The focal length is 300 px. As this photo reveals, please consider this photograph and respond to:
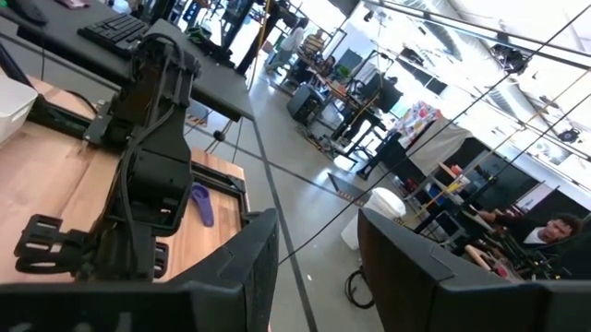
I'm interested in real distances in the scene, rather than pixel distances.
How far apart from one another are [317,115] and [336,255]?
307.4cm

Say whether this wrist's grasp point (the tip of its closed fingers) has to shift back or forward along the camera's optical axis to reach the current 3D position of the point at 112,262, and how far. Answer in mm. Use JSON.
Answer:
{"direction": "forward", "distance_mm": 209}

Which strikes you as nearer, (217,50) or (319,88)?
(217,50)

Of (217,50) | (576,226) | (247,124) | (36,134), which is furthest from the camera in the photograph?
(247,124)

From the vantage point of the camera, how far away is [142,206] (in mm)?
349

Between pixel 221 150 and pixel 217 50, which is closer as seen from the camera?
pixel 217 50

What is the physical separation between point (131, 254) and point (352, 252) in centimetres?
280.1

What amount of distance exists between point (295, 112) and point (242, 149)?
2.29 m

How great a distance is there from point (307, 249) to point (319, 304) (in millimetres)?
512

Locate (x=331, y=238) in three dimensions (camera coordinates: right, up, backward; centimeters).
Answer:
(37.1, -67.9, -287.2)

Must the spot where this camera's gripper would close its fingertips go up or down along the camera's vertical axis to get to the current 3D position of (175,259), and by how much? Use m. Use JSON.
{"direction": "down", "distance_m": 0.171}

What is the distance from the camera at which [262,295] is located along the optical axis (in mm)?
75

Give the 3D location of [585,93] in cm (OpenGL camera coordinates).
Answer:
(367.7, 92.6, -372.3)

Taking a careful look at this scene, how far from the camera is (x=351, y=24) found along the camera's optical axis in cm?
528.8

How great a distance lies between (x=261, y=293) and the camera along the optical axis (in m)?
0.07

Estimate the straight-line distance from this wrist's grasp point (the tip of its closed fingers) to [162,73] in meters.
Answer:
0.37

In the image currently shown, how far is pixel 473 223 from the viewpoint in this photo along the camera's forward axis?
2.82 meters

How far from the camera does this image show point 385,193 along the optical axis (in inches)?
114.86

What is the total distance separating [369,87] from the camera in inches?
188.81

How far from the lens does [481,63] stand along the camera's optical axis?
472.2 centimetres

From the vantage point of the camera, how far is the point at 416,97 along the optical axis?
5196 mm

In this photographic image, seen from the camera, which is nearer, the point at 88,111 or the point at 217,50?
the point at 88,111

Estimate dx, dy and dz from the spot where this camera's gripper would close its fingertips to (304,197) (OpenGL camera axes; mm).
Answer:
(117, -305, -3098)

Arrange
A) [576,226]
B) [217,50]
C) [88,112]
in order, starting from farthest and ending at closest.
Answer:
[576,226], [217,50], [88,112]

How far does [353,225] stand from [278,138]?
169.4 centimetres

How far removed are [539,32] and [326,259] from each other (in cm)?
405.9

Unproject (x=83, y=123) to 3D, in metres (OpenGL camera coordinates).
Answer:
(-0.513, 0.109, -0.731)
